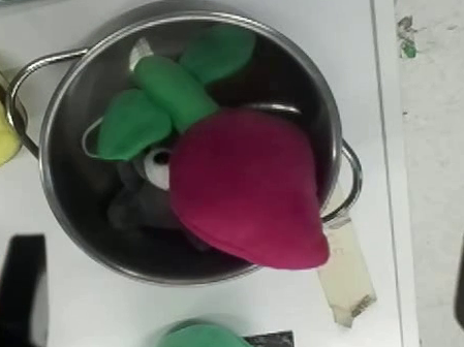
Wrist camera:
The width across the green plushy at pixel (136, 122) works out to 31 mm.
The real width of the pink plushy at pixel (242, 156) is roughly 58 mm.
The range from the camera to the green plushy at pixel (136, 122) is 321 mm.
From the metal pot at pixel (279, 84) to the green plushy at pixel (136, 122) it is 65 mm.
